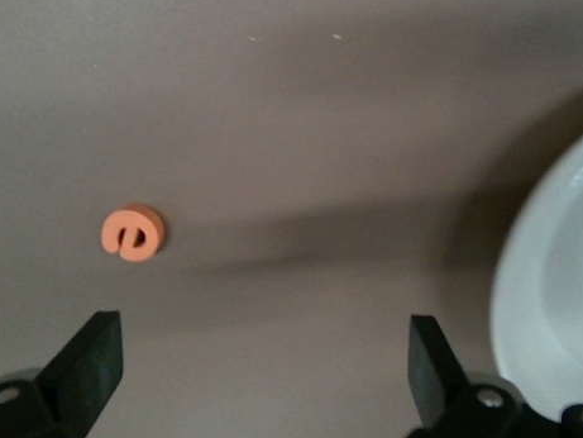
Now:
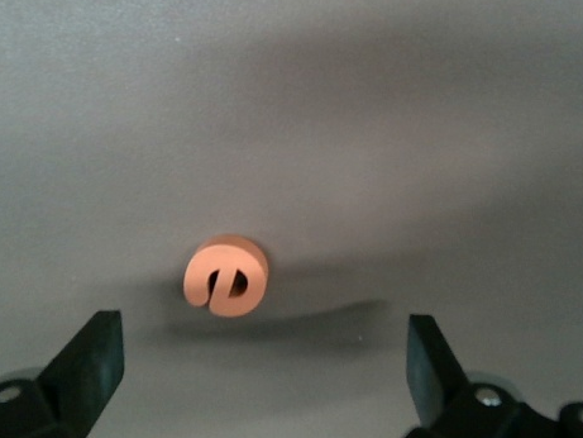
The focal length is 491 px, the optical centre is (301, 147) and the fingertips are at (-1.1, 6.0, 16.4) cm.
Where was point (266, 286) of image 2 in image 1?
[159, 241]
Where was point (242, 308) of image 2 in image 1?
[142, 255]
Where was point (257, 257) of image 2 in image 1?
[152, 220]
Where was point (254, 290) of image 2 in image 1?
[150, 243]
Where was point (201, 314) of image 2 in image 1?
[113, 258]
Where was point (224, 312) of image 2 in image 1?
[129, 257]
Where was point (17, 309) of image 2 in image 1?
out of view
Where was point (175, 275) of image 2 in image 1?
[95, 228]
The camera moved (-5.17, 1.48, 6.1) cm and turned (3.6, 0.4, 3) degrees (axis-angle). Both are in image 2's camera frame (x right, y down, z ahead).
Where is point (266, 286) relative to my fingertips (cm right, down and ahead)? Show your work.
Match in image 1: (159, 241)
Lens distortion: small
With the camera's turn undone = (159, 241) rotated by (-3.6, -0.4, -3) degrees = (159, 281)
Parallax in x = 159 - 266 = -107 px
Pixels from centre = 159 - 301 = -142 px
Depth = (focal length * move right - pixels from centre * move ahead) / parallax = (491 * (-5.17) - (-142) * 6.1) / (-107) = (-2538.47 - (-866.2)) / (-107) = -1672.27 / (-107) = 15.6 cm
Right of the camera = (x - centre x) * depth / focal length = (266 - 301) * 15.6 / 491 = -1.1 cm
Down from the camera = (y - centre y) * depth / focal length = (286 - 147) * 15.6 / 491 = 4.4 cm
Offset = (right, down, depth) - fingertips = (-1.1, 4.4, 15.6) - (-1.1, 6.0, 16.4) = (0.0, -1.6, -0.8) cm
Between the fingers? maybe
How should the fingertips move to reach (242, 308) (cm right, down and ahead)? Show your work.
Match in image 1: (142, 255)
Lens distortion: small
With the camera's turn undone = (142, 255) rotated by (-3.6, -0.4, -3) degrees = (142, 297)
Parallax in x = 142 - 242 = -100 px
Pixels from centre = 142 - 301 = -159 px
Depth = (focal length * move right - pixels from centre * move ahead) / parallax = (491 * (-5.17) - (-159) * 6.1) / (-100) = (-2538.47 - (-969.9)) / (-100) = -1568.57 / (-100) = 15.7 cm
Right of the camera = (x - centre x) * depth / focal length = (242 - 301) * 15.7 / 491 = -1.9 cm
Down from the camera = (y - centre y) * depth / focal length = (308 - 147) * 15.7 / 491 = 5.1 cm
Offset = (right, down, depth) - fingertips = (-1.9, 5.1, 15.7) - (-1.1, 6.0, 16.4) = (-0.8, -0.9, -0.7) cm
Between the fingers? yes
